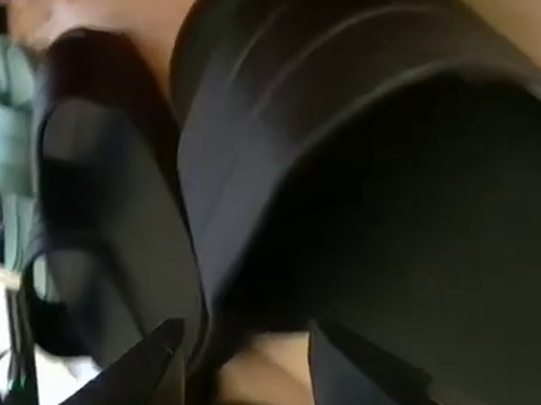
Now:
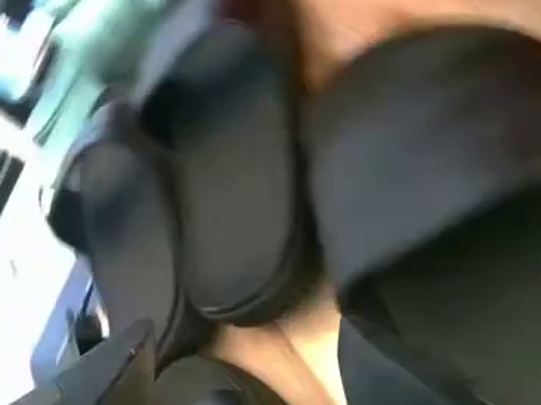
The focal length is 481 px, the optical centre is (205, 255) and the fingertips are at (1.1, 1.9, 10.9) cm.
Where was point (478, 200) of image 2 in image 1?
[297, 156]
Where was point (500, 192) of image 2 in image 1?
[315, 143]
